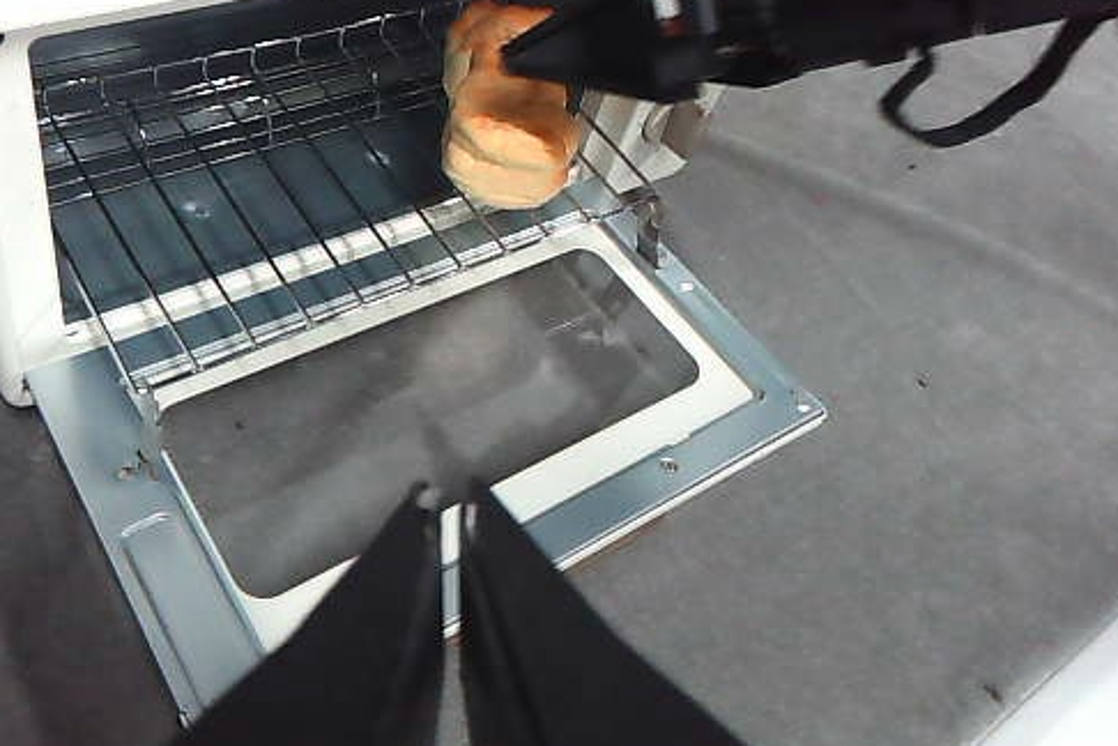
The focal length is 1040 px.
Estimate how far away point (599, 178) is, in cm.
53.2
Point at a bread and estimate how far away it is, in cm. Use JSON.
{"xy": [514, 134], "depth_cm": 42.6}
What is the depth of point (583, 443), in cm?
42.6
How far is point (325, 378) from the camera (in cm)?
46.5
